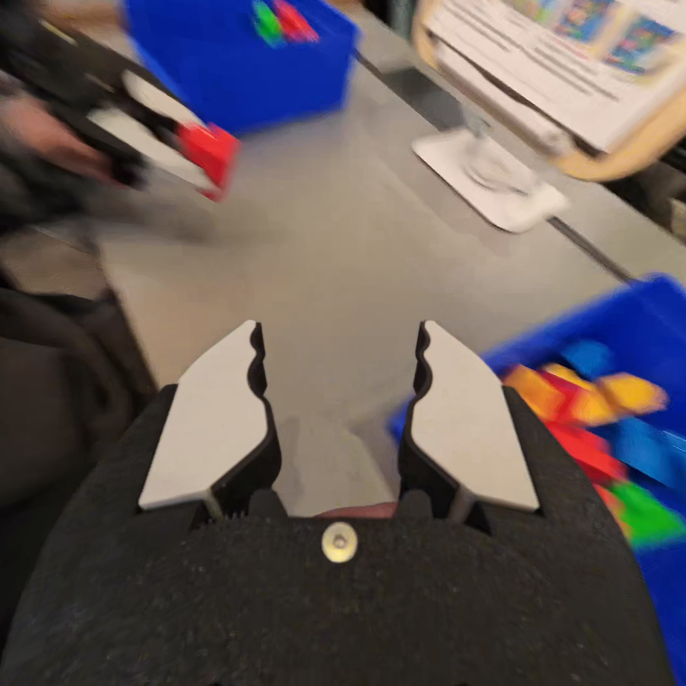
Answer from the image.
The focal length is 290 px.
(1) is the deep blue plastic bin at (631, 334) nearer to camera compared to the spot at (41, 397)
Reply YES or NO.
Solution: NO.
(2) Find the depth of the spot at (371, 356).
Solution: Approximately 31.2 cm.
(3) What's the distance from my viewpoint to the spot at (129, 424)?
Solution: Approximately 28.8 cm.
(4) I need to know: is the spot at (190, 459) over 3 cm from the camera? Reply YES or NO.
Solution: YES.
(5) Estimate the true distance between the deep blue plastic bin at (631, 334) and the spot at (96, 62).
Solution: Approximately 56.6 cm.
